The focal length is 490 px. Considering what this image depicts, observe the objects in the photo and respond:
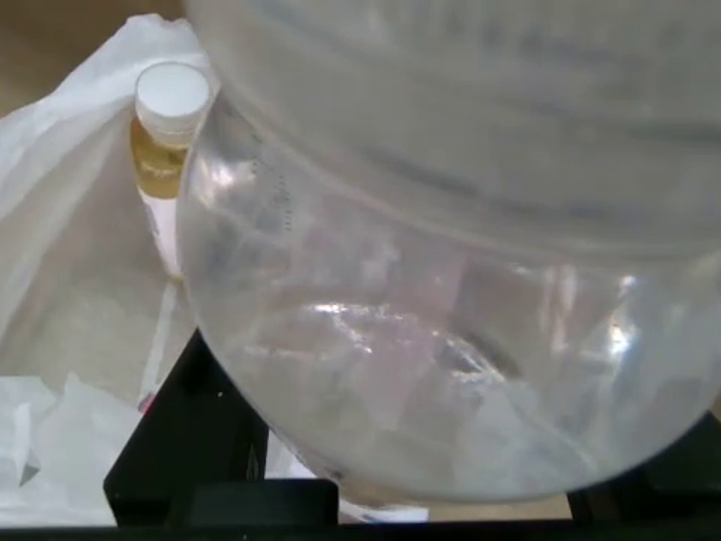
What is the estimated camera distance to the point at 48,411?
25.5 centimetres

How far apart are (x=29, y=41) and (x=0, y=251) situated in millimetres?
289

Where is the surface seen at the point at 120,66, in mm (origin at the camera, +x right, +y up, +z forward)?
(-143, 122, 288)

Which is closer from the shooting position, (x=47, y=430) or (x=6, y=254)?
(x=47, y=430)

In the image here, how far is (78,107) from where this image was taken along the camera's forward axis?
0.977 feet

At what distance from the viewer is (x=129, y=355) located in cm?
35.6

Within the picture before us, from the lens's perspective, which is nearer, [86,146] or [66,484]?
[66,484]

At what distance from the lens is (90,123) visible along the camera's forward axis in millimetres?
307

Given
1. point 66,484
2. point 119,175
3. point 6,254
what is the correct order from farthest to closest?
point 119,175
point 6,254
point 66,484

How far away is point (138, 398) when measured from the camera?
1.133 feet

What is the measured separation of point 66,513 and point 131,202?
0.797 feet

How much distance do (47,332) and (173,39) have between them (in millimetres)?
220

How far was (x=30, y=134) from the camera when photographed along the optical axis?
0.30m

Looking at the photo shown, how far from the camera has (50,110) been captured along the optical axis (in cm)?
29.2

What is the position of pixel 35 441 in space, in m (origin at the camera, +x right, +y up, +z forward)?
(-0.167, -0.087, 0.246)

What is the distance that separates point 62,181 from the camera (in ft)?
1.10

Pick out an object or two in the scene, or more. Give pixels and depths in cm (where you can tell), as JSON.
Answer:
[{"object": "bag", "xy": [8, 314], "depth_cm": 33.0}, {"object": "water bottle", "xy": [475, 301]}, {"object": "yellow drink bottle", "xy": [167, 166], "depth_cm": 27.3}]

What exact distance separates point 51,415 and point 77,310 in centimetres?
12.0
